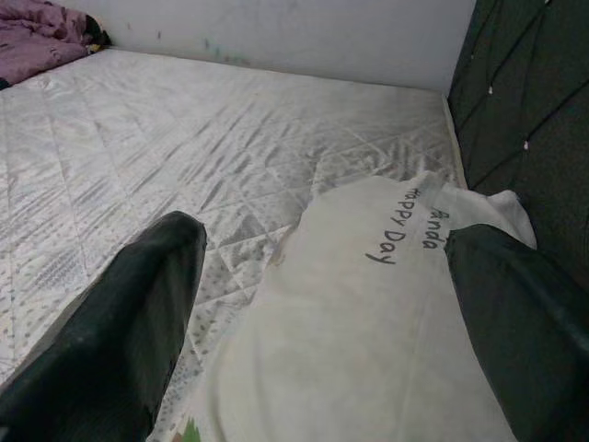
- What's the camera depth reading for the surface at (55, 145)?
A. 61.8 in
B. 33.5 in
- B. 33.5 in
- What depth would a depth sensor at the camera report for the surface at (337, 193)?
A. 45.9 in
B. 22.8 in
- B. 22.8 in
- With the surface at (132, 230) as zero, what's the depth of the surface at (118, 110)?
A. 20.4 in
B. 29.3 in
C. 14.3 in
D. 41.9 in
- C. 14.3 in
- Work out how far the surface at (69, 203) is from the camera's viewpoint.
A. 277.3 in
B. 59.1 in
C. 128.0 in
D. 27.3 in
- D. 27.3 in
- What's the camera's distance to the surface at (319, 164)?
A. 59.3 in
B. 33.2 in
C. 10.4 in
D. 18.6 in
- B. 33.2 in
